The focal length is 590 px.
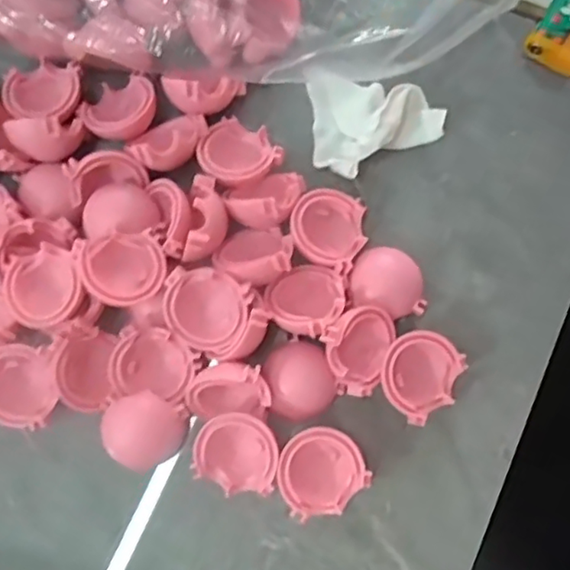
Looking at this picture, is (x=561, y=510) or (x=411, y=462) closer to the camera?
(x=411, y=462)

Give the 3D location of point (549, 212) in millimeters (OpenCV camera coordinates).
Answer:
(106, -29, 238)

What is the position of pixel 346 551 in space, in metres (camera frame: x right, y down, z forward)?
(0.022, 0.095, 0.213)

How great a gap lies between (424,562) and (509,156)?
15.9cm

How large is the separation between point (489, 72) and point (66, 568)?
253mm

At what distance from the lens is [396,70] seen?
0.785 feet

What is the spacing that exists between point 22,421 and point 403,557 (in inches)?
5.72

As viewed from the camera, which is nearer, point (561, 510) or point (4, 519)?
point (4, 519)

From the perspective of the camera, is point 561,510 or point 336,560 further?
point 561,510

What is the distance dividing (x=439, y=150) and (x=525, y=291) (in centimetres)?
6.5

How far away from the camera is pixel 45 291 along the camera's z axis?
0.717 ft

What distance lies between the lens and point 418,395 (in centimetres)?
21.3

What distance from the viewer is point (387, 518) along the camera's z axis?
21.5 centimetres

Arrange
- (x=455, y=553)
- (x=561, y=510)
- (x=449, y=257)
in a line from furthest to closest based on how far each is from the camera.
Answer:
(x=561, y=510) > (x=449, y=257) > (x=455, y=553)

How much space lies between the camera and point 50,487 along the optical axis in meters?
0.220

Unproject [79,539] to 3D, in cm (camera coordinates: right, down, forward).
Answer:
(-7.5, 9.3, 21.7)

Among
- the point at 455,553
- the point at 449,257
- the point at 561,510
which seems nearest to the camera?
the point at 455,553

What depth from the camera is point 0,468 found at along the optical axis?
0.726 ft

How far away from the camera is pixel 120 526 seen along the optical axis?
0.715ft

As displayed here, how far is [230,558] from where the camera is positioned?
0.705 feet

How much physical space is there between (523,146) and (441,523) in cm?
15.0

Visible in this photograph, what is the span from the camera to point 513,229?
9.25 inches

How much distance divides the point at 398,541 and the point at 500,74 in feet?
0.618
